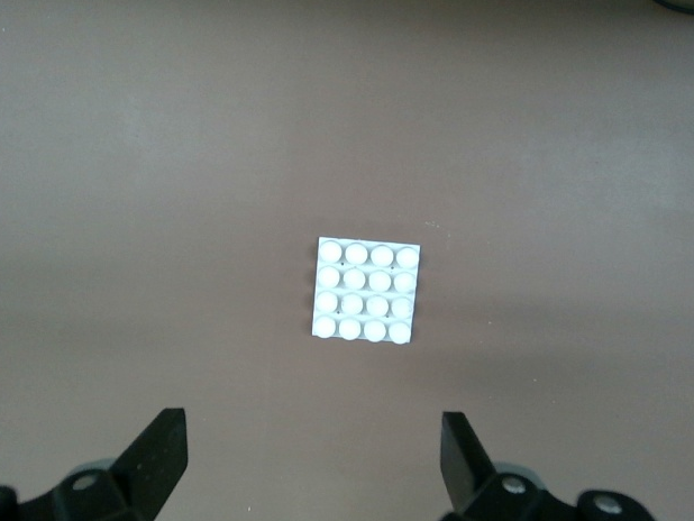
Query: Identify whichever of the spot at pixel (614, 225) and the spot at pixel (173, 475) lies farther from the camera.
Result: Looks like the spot at pixel (614, 225).
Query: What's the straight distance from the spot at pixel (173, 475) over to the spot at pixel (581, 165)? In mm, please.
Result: Somewhere around 561 millimeters.
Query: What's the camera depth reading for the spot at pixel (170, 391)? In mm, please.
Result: 577 millimeters from the camera.
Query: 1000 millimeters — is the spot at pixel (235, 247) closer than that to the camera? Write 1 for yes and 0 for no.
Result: 1
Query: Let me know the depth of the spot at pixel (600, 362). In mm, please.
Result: Around 572 millimeters.
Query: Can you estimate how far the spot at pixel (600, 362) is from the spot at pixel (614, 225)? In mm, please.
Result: I'd say 182 millimeters.
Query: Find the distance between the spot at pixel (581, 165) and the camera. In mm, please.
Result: Approximately 537 millimeters.
